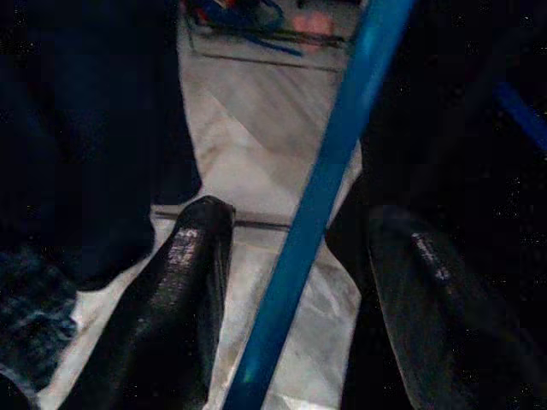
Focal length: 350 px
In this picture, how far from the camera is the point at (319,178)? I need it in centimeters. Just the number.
8.0
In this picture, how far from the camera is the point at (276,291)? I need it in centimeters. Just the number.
7.7
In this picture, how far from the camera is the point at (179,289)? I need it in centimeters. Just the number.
6.1
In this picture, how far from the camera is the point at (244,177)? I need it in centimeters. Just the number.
88.8
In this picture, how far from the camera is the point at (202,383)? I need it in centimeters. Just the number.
7.0
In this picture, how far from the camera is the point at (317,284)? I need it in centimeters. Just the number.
77.9
